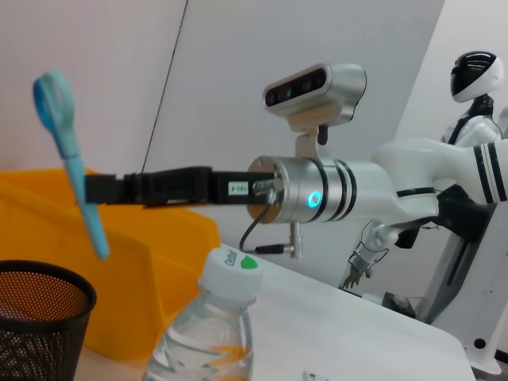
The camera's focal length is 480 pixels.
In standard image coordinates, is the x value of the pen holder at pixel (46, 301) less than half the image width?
yes
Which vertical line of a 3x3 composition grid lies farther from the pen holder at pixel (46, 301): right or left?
right
